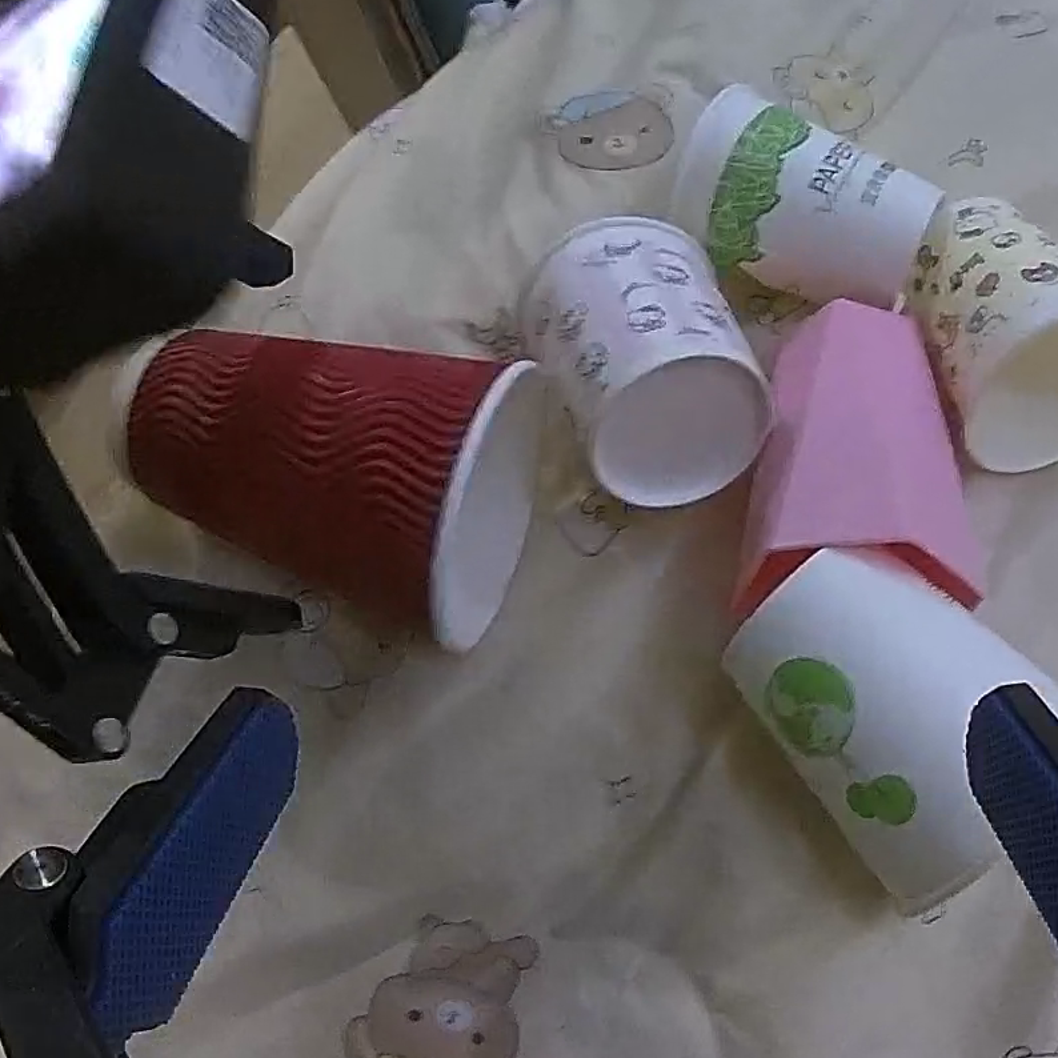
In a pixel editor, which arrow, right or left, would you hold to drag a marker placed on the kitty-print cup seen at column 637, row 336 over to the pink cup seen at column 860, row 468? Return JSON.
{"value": "right"}
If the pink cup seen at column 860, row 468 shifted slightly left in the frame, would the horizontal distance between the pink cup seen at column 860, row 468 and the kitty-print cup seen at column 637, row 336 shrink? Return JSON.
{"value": "yes"}
